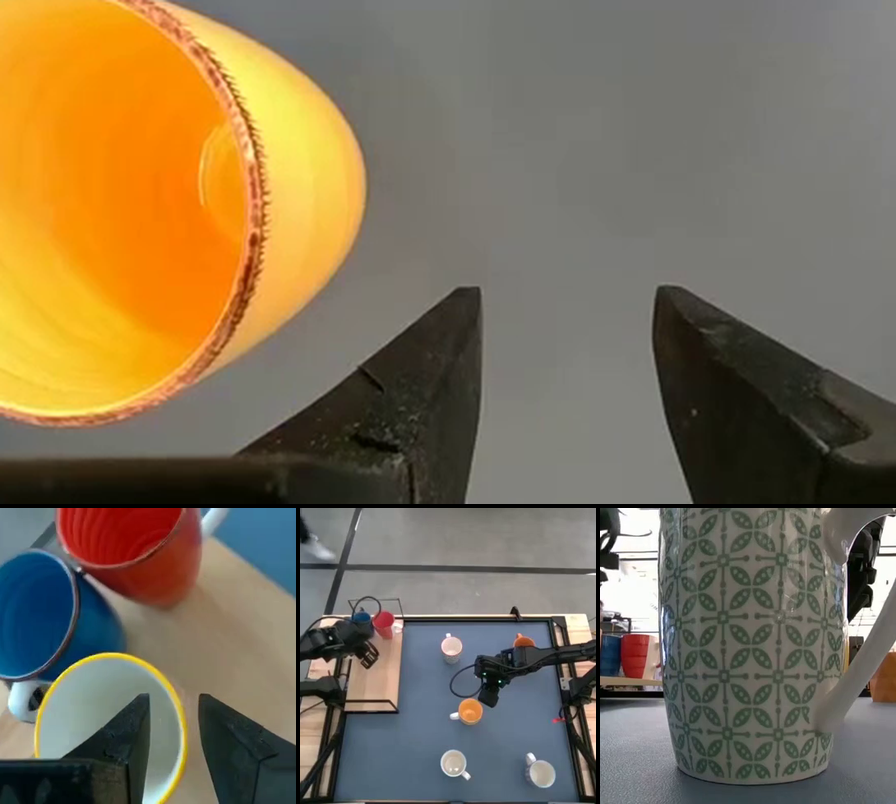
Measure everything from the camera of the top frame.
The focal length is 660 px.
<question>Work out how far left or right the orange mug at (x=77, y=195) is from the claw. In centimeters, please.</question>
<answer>12.7 centimeters to the left.</answer>
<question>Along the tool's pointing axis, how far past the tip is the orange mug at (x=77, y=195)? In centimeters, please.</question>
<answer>6.4 centimeters.</answer>
